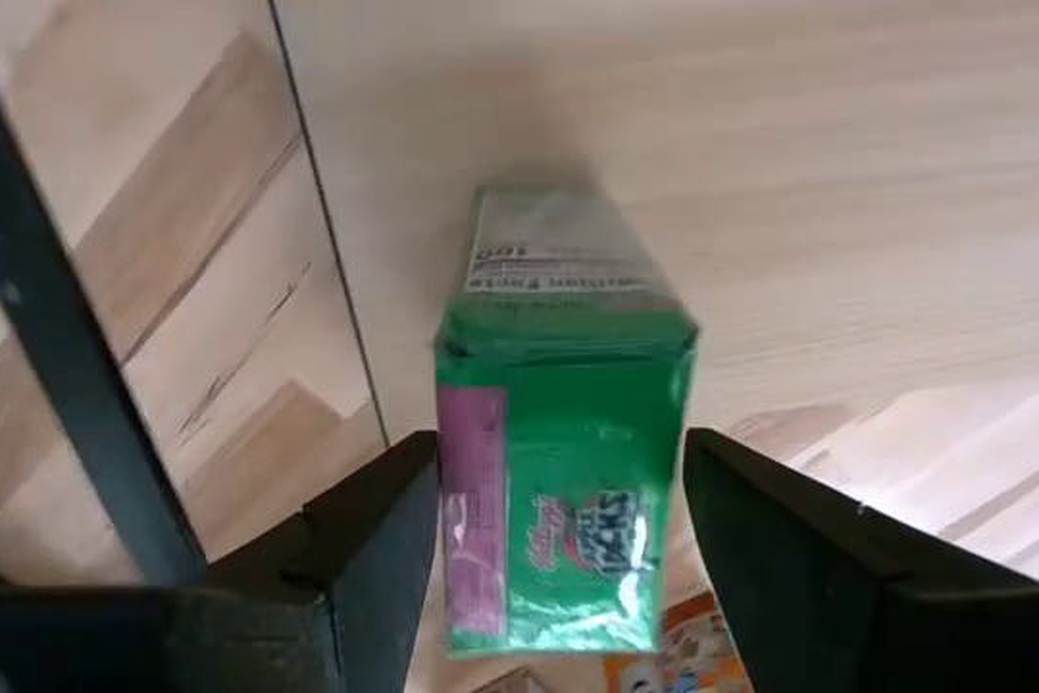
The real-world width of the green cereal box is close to 3.9 cm.
